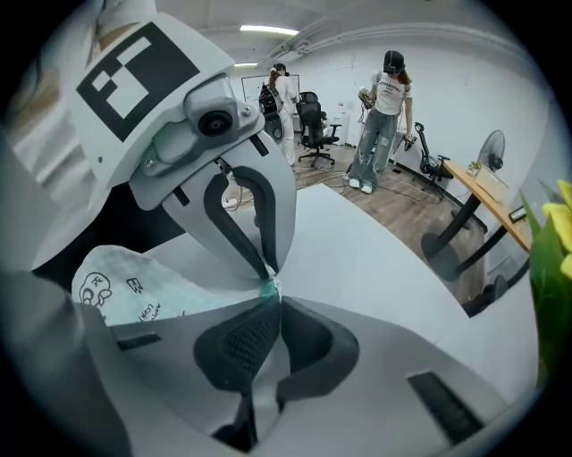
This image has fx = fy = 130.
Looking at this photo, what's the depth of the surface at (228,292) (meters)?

about 0.117 meters

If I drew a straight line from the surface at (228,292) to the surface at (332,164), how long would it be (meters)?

about 2.377 meters

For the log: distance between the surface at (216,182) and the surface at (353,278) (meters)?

about 0.152 meters

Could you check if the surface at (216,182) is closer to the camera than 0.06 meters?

nope

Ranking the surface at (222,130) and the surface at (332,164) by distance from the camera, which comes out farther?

the surface at (332,164)

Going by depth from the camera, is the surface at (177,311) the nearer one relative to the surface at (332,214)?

yep

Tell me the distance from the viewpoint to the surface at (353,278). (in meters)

about 0.121 meters

